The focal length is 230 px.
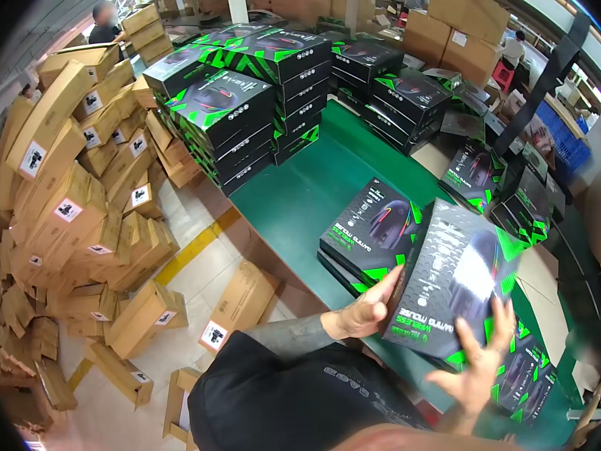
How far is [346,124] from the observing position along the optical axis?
706mm

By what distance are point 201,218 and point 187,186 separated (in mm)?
288

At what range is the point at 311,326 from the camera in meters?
0.320

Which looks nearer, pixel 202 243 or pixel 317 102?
pixel 317 102

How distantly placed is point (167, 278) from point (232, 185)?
1.016 meters

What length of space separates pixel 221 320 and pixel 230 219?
2.099 ft

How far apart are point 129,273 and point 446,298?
135.8cm

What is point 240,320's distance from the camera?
0.952 m

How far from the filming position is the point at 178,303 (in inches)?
42.09

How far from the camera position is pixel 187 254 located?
1267mm

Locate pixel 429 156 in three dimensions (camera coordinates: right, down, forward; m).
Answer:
(0.394, -0.216, 0.610)

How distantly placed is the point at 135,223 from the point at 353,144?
3.513 ft

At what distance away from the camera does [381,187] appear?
44.9 cm

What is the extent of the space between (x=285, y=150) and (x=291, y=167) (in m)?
0.049

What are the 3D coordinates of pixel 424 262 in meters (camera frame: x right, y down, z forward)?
(0.143, 0.043, 0.236)

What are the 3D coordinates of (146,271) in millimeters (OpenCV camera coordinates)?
(-893, 254, 1091)

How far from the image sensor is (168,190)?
57.17 inches

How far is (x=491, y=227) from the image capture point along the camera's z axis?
0.218 metres

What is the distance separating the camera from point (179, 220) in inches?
53.27
